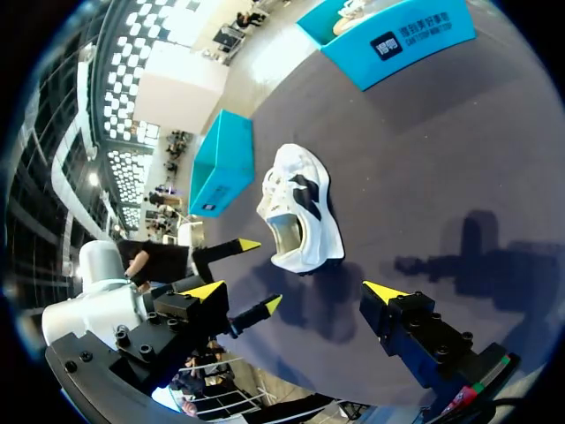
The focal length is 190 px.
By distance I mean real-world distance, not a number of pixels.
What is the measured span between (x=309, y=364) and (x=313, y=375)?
36 mm

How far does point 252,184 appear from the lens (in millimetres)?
594

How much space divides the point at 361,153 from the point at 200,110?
6228 millimetres

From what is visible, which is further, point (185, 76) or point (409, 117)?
point (185, 76)

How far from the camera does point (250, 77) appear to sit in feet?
10.130

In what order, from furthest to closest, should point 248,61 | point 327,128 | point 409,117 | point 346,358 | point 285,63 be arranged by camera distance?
point 248,61, point 285,63, point 327,128, point 346,358, point 409,117

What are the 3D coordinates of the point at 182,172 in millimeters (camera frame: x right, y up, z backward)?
(-4264, 1677, -5976)

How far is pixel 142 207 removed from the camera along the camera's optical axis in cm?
531.5

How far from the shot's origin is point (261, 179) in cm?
55.6

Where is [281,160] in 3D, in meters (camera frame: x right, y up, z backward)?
(-0.028, 0.117, -0.370)

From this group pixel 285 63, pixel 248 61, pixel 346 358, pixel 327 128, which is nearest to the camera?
pixel 346 358

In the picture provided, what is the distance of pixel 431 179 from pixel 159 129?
845.2cm

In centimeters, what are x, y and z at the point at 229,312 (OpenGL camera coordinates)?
(-26.7, -39.2, -66.0)

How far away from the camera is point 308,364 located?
343 millimetres

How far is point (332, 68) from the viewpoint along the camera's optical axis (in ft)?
1.259

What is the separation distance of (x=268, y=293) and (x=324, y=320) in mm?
194

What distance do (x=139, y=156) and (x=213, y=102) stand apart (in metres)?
3.870

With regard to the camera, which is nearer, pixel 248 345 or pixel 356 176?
pixel 356 176

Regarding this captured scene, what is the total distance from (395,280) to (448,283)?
0.089 meters

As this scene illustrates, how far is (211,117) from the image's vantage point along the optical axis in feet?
15.412

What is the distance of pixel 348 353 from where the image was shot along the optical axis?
0.280m

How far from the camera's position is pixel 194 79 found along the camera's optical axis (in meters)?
3.797

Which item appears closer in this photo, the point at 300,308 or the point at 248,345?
the point at 300,308
